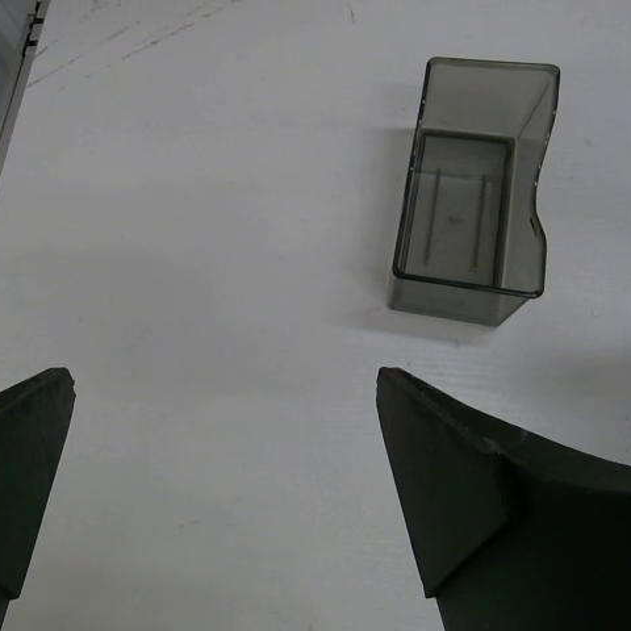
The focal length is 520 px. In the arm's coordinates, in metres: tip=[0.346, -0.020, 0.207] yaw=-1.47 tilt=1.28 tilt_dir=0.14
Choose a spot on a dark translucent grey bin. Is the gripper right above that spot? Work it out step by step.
Dark translucent grey bin: at (471, 239)
Spot straight below the gripper: (277, 462)
Gap right in the picture ≈ 0.140 m
Gap up in the picture ≈ 0.146 m
Picture right, in the arm's axes = (cos(yaw), sin(yaw)) = (cos(-1.47), sin(-1.47)) = (0.101, -0.995)
Picture up, in the arm's axes = (-sin(yaw), cos(yaw)) = (0.995, 0.101)
Move = gap right * picture right + gap up * picture up = 0.140 * (0.101, -0.995) + 0.146 * (0.995, 0.101) = (0.159, -0.125) m
New position = tip + move = (0.346, -0.020) + (0.159, -0.125) = (0.505, -0.145) m
Length of the move = sqrt(0.159^2 + (-0.125)^2) = 0.202 m
Lined up (within 0.02 m)? 0.202 >= 0.02, so no
